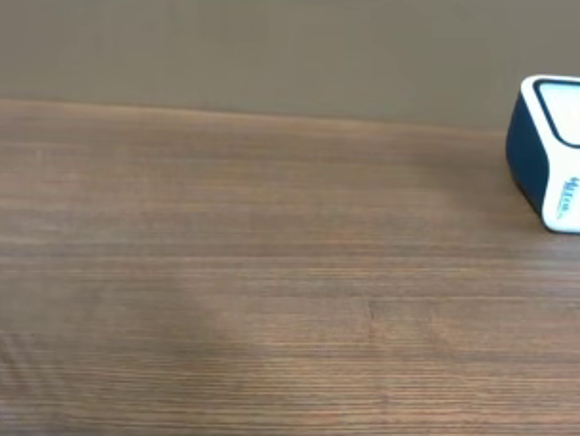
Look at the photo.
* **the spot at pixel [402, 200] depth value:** 49.9cm
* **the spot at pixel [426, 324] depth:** 37.4cm
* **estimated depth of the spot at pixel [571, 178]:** 45.2cm
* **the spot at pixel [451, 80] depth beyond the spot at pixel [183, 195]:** 13.0cm
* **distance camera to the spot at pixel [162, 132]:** 57.0cm
